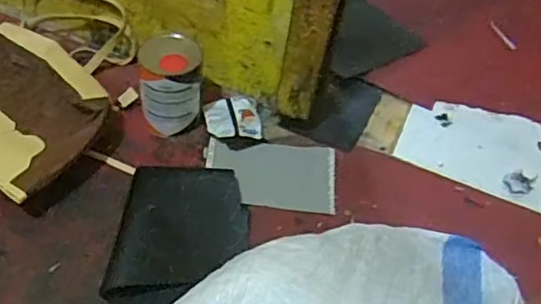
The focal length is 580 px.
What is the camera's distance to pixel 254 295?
0.579 meters

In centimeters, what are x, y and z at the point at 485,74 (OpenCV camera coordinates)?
(47.9, -17.3, 132.4)

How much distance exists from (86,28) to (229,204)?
483mm

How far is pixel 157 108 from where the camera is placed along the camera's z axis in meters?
0.933

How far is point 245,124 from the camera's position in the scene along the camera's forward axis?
0.992 meters

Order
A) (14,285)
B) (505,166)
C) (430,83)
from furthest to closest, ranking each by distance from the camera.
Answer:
(430,83) → (505,166) → (14,285)

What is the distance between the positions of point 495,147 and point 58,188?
0.753m

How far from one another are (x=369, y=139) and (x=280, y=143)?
0.163m

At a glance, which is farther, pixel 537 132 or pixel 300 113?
pixel 537 132

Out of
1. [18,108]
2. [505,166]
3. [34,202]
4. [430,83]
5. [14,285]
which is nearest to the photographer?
[14,285]

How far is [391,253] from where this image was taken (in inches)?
29.11

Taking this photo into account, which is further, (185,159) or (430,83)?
(430,83)

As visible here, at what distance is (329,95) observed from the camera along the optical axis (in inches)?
43.65

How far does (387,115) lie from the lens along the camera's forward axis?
1079mm

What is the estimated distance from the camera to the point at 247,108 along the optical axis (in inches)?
39.76

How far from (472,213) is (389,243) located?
0.256 m

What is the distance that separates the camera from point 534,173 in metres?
1.026

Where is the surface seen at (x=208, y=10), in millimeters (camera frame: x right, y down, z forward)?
(-102, -234, 944)

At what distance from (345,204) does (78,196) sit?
1.347 ft

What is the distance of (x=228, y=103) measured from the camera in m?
0.994

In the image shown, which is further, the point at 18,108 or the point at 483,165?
the point at 483,165

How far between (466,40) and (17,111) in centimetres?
89.1

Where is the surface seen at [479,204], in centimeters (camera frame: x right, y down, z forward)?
(33.7, 8.3, 97.0)
